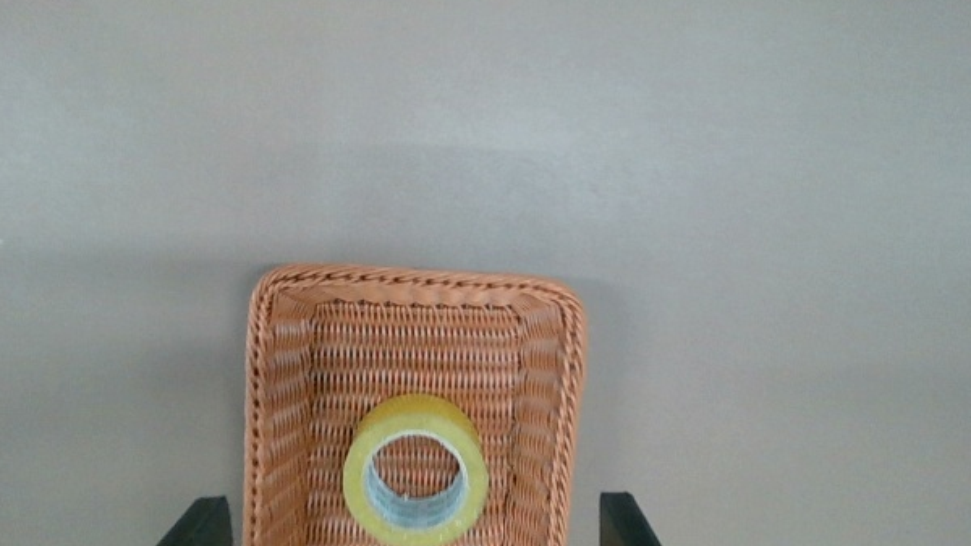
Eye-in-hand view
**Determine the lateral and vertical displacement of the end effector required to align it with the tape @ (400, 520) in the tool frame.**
3.1 centimetres left, 17.2 centimetres down

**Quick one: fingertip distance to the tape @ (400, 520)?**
About 36.0 centimetres

